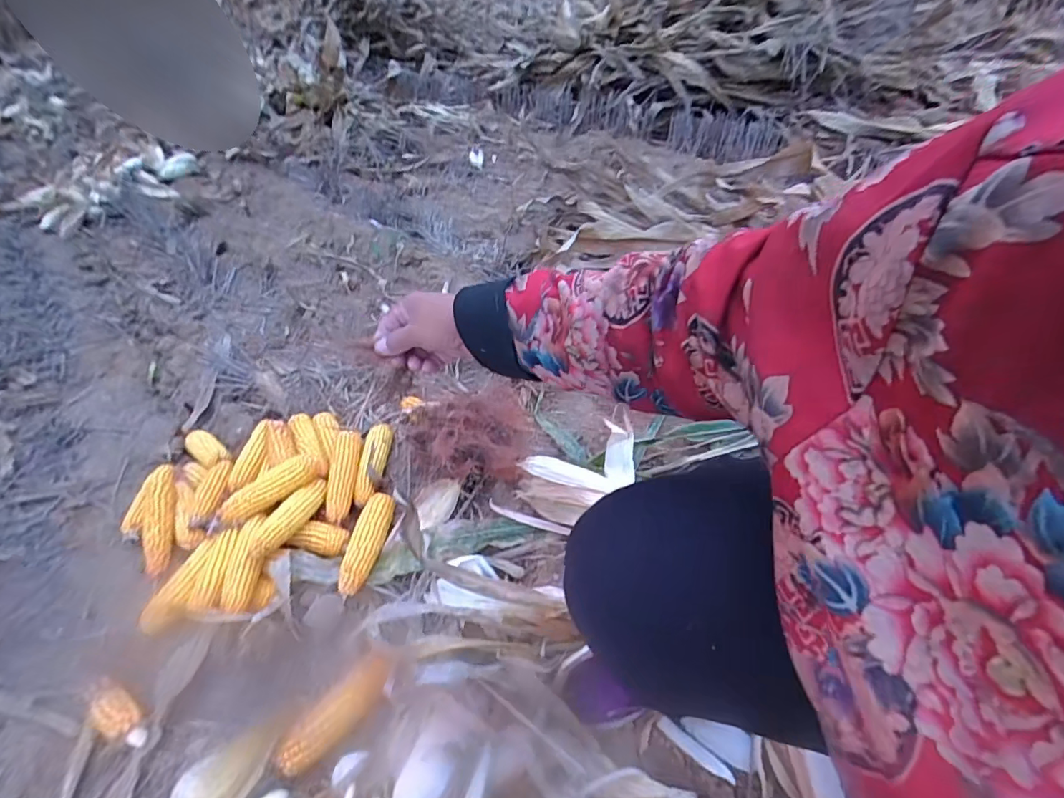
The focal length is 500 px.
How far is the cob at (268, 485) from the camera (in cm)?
90.4
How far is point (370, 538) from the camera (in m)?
0.854
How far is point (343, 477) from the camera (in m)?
0.955
